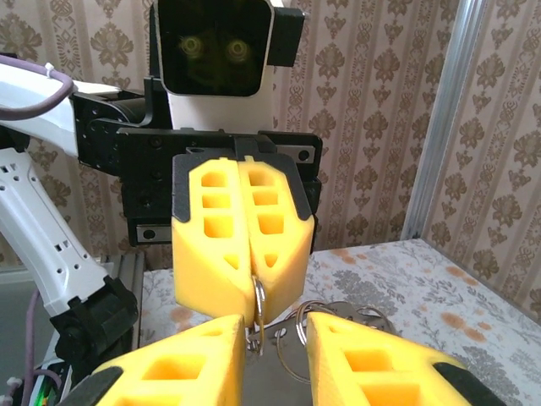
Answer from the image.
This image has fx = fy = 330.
The distance between the camera and the surface at (64,173) comes out to 63 cm.
The surface at (456,346) lies at roughly 55 cm from the camera.
The nearer to the camera, of the surface at (330,115) and the surface at (5,156), is the surface at (5,156).
Comparing how far the surface at (435,125) and the surface at (244,17) are from the camera, the farther is the surface at (435,125).
The surface at (139,268) sits 69 cm from the camera.
From the surface at (435,125) to the surface at (139,268) it is 78 cm.
Going straight from the surface at (5,156) to the surface at (64,173) covers 29 cm.
